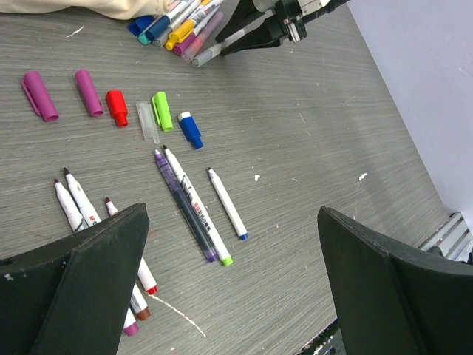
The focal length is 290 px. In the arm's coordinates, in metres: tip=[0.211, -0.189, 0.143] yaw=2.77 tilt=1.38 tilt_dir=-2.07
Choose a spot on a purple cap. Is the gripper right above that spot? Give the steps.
Purple cap: pixel (33, 86)
Going straight down, the gripper lands at: (148, 254)
Error right in the picture: about -0.117 m
Error up in the picture: about 0.116 m
Picture right, in the arm's axes = (cos(yaw), sin(yaw)) = (cos(2.77), sin(2.77)) = (-0.932, 0.363)
Picture up, in the arm's axes = (-sin(yaw), cos(yaw)) = (-0.363, -0.932)
Move = error right * picture right + error up * picture up = -0.117 * (-0.932, 0.363) + 0.116 * (-0.363, -0.932) = (0.067, -0.151) m
New position = tip + move = (0.211, -0.189) + (0.067, -0.151) = (0.278, -0.340) m
Distance to move = sqrt(0.067^2 + (-0.151)^2) = 0.165 m
Lined up (within 0.02 m)? 0.165 >= 0.02, so no
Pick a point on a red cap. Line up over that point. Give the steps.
Red cap: pixel (115, 100)
Going straight down, the gripper lands at: (148, 254)
Error right in the picture: about -0.056 m
Error up in the picture: about 0.130 m
Picture right, in the arm's axes = (cos(yaw), sin(yaw)) = (cos(2.77), sin(2.77)) = (-0.932, 0.363)
Picture up, in the arm's axes = (-sin(yaw), cos(yaw)) = (-0.363, -0.932)
Move = error right * picture right + error up * picture up = -0.056 * (-0.932, 0.363) + 0.130 * (-0.363, -0.932) = (0.005, -0.141) m
New position = tip + move = (0.211, -0.189) + (0.005, -0.141) = (0.216, -0.330) m
Distance to move = sqrt(0.005^2 + (-0.141)^2) = 0.141 m
Lined up already (within 0.02 m)? 0.141 >= 0.02, so no
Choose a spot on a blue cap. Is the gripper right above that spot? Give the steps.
Blue cap: pixel (188, 125)
Going straight down, the gripper lands at: (148, 254)
Error right in the picture: about 0.018 m
Error up in the picture: about 0.134 m
Picture right, in the arm's axes = (cos(yaw), sin(yaw)) = (cos(2.77), sin(2.77)) = (-0.932, 0.363)
Picture up, in the arm's axes = (-sin(yaw), cos(yaw)) = (-0.363, -0.932)
Move = error right * picture right + error up * picture up = 0.018 * (-0.932, 0.363) + 0.134 * (-0.363, -0.932) = (-0.065, -0.118) m
New position = tip + move = (0.211, -0.189) + (-0.065, -0.118) = (0.146, -0.307) m
Distance to move = sqrt((-0.065)^2 + (-0.118)^2) = 0.135 m
Lined up (within 0.02 m)? 0.135 >= 0.02, so no
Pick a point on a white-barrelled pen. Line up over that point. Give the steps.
White-barrelled pen: pixel (216, 180)
Going straight down, the gripper lands at: (148, 254)
Error right in the picture: about 0.058 m
Error up in the picture: about 0.083 m
Picture right, in the arm's axes = (cos(yaw), sin(yaw)) = (cos(2.77), sin(2.77)) = (-0.932, 0.363)
Picture up, in the arm's axes = (-sin(yaw), cos(yaw)) = (-0.363, -0.932)
Move = error right * picture right + error up * picture up = 0.058 * (-0.932, 0.363) + 0.083 * (-0.363, -0.932) = (-0.084, -0.056) m
New position = tip + move = (0.211, -0.189) + (-0.084, -0.056) = (0.127, -0.245) m
Distance to move = sqrt((-0.084)^2 + (-0.056)^2) = 0.101 m
Lined up already (within 0.02 m)? 0.101 >= 0.02, so no
